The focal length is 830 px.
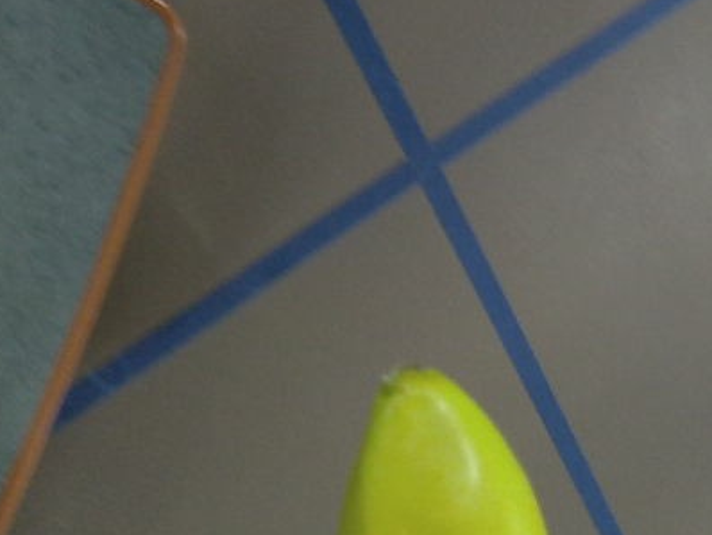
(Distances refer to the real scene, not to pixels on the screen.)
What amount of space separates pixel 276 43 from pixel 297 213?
0.054 metres

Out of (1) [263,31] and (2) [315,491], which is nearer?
(1) [263,31]

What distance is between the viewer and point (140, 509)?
284 millimetres

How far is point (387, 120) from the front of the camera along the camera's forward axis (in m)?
0.283

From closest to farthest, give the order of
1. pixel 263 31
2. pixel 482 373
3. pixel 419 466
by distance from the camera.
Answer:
pixel 419 466, pixel 263 31, pixel 482 373

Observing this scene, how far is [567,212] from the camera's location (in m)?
0.308

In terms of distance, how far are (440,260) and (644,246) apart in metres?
0.085

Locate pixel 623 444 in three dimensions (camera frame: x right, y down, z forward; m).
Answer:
(0.110, 0.073, 0.336)

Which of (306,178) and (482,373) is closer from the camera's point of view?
(306,178)

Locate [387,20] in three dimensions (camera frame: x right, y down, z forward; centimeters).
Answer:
(1.0, -8.1, 27.6)

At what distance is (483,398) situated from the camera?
1.026 ft

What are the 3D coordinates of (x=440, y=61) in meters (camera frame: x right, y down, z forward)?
(0.029, -0.069, 0.284)

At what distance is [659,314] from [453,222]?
0.325ft

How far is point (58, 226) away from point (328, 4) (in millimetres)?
109

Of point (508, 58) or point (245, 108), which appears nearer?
point (245, 108)

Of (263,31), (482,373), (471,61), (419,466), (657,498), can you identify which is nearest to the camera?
(419,466)

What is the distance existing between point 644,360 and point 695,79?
111mm

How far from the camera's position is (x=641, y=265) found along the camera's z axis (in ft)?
1.055

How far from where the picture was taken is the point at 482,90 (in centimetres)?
29.0

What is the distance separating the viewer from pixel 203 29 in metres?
0.261

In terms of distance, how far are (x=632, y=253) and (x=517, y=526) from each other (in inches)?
7.86

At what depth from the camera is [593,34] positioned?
0.298 metres

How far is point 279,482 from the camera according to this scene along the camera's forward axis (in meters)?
0.297
